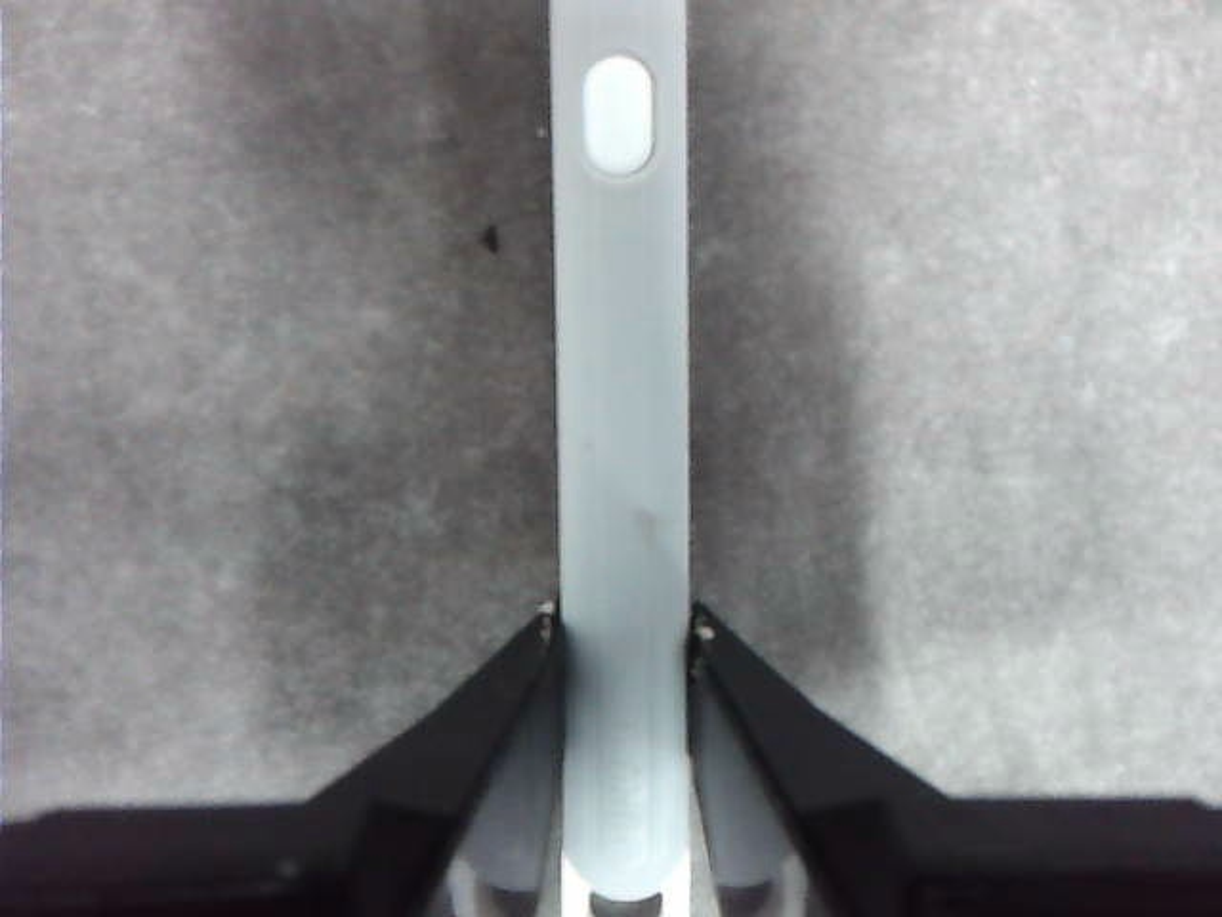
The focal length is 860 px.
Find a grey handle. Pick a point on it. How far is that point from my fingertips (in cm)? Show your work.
Where the fingertips would meet: pixel (624, 634), depth ≈ 13.3 cm
Grey handle: pixel (615, 440), depth ≈ 11.4 cm
Ahead = object depth - fingertip depth = 11.4 - 13.3 = -1.9 cm
Right of the fingertips ≈ -0.1 cm
Down from the fingertips ≈ -2.9 cm
Distance = sqrt(ahead^2 + right^2 + down^2) = sqrt((-1.9)^2 + (-0.1)^2 + (-2.9)^2) = 3.5 cm
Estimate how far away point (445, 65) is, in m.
0.14
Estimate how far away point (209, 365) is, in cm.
12.9
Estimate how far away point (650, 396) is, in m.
0.11
